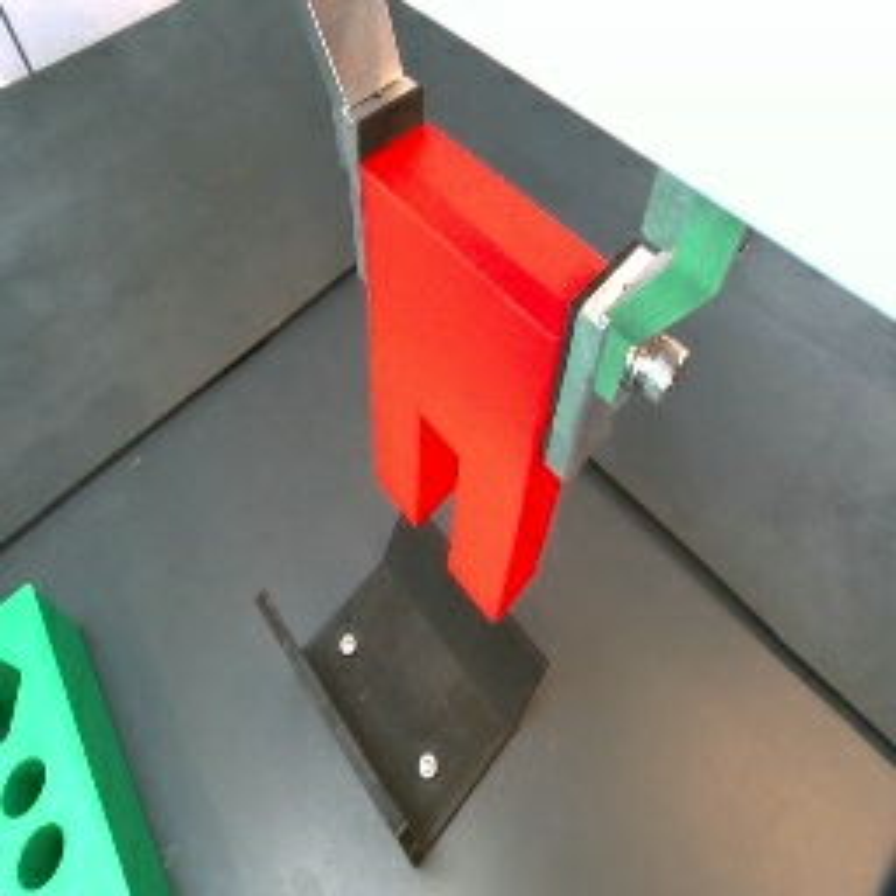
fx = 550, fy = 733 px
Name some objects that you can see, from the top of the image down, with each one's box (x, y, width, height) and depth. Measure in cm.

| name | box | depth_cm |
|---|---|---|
| black metal bracket | [259, 522, 287, 342] | 33.1 |
| green block with holes | [0, 584, 172, 312] | 27.1 |

